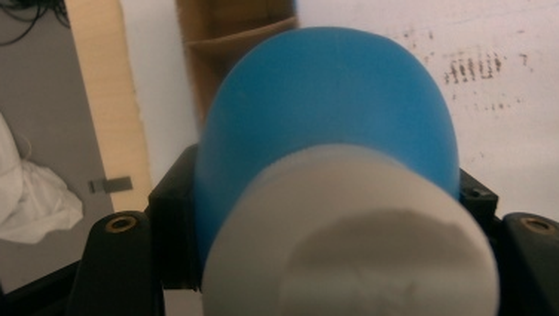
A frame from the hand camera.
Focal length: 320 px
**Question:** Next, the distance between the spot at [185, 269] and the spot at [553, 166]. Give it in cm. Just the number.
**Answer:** 52.5

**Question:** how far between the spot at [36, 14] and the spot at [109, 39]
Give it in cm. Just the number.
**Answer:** 91.9

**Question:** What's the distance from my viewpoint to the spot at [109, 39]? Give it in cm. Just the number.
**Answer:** 45.0

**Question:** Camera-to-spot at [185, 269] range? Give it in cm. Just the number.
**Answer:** 9.3

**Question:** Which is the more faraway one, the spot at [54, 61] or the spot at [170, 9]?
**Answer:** spot at [54, 61]

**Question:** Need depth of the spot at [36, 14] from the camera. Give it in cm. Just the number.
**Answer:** 107.5

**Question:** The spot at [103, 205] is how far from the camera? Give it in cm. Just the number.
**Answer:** 118.6

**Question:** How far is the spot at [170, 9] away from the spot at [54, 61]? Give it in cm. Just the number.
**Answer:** 93.2

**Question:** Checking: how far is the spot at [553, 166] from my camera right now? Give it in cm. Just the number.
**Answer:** 43.6

